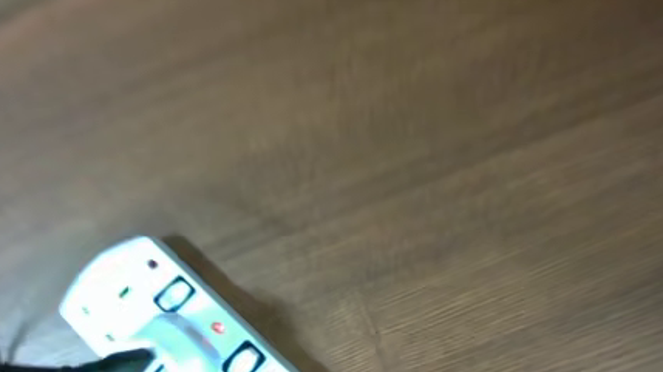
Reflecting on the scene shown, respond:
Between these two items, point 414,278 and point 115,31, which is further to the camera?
point 115,31

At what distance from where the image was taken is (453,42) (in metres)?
0.30

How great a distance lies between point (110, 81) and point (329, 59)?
0.499 ft

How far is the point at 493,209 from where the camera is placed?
0.28 m

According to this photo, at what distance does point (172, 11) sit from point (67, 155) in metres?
0.12

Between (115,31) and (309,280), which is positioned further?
(115,31)

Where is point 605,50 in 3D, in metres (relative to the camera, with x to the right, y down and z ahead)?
(0.153, -0.076, 0.288)

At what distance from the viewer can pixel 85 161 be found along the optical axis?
1.084 ft

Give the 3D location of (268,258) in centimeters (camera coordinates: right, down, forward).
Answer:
(-3.7, 4.3, 29.2)

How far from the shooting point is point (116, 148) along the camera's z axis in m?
0.33

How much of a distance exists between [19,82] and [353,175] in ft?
0.83

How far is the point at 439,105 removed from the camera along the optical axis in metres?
0.30

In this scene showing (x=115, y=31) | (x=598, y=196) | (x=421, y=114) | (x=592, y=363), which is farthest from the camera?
(x=115, y=31)

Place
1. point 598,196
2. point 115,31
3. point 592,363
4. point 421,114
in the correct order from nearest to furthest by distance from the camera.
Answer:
point 592,363 → point 598,196 → point 421,114 → point 115,31

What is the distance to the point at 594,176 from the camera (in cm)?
27.2

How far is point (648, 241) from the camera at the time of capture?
0.26m

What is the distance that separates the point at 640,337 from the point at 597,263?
0.135 feet

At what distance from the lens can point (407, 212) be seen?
284 mm

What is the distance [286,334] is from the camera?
27.9 centimetres

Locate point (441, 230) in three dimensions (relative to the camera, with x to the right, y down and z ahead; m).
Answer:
(0.061, 0.025, 0.279)

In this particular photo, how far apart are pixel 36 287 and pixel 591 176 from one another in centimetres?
34.0

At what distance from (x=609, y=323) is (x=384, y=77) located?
0.598ft

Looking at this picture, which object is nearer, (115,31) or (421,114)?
(421,114)
